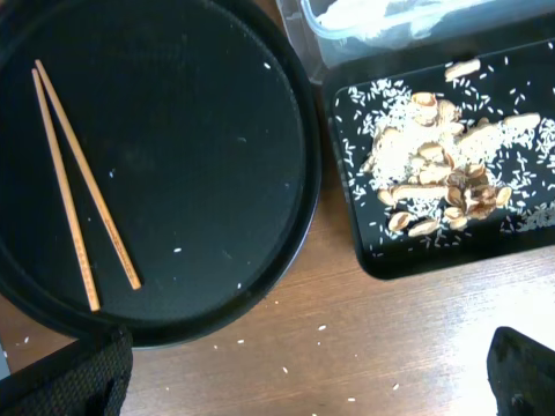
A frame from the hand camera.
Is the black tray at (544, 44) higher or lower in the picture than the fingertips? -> higher
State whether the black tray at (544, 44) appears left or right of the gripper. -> right
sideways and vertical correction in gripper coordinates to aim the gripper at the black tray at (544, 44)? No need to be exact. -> 0.22m right / 0.07m up
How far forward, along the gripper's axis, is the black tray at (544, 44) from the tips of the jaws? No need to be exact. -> 0.30m
